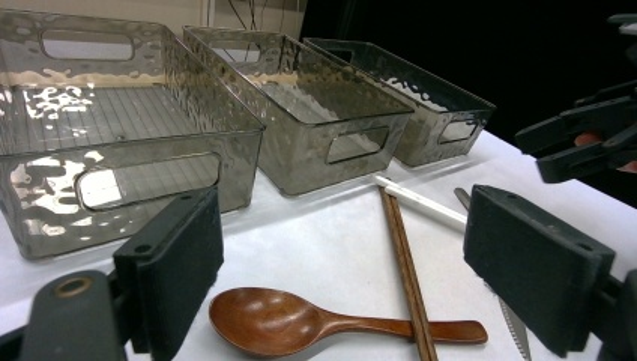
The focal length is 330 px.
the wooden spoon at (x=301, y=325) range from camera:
7.4 in
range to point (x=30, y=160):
6.3 in
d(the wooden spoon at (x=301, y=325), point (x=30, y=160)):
6.5 in
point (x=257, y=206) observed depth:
11.1 in
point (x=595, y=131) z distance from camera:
11.6 in
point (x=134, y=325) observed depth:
2.6 in
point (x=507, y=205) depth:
3.1 in
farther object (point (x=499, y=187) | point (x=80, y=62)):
point (x=499, y=187)
